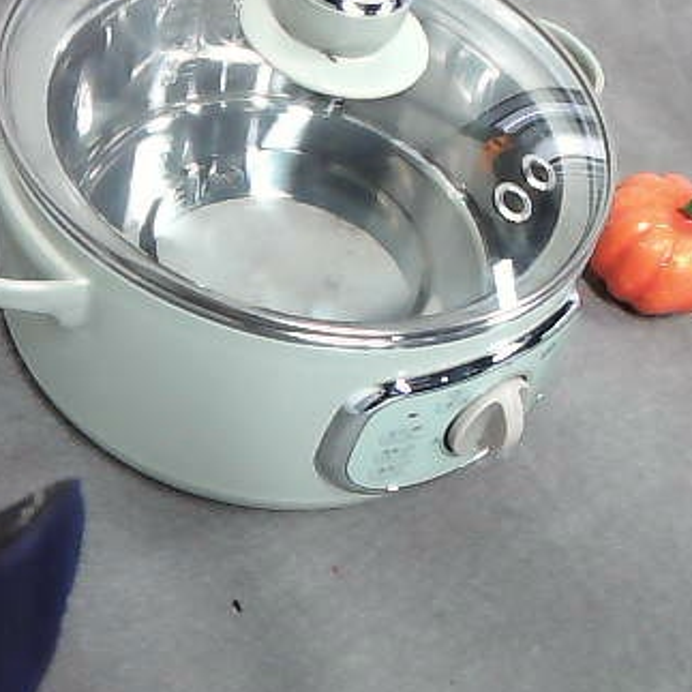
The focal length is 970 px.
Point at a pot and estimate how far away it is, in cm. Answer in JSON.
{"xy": [296, 174], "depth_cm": 51.1}
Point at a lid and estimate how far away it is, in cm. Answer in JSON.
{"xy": [301, 127], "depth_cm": 49.4}
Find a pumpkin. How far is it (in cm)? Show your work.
Location: (667, 253)
Endpoints: (665, 174), (665, 313)
Size in the image = 313 − 174 = 139 px
True size ≈ 7.8 cm
Depth = focal length × true size / size in the image = 970 × 7.8 / 139 = 54.4 cm
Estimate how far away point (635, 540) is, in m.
0.457
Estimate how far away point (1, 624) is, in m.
0.108
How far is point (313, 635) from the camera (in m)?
0.393
